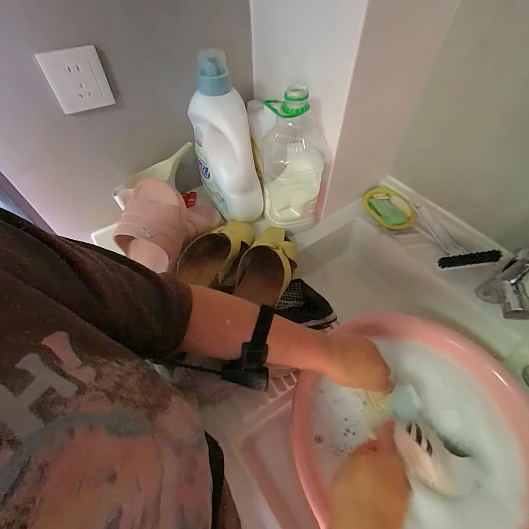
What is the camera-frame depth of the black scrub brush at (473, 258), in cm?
58.3
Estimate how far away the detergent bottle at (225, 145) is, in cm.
57.3
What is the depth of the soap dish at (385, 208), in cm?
68.0
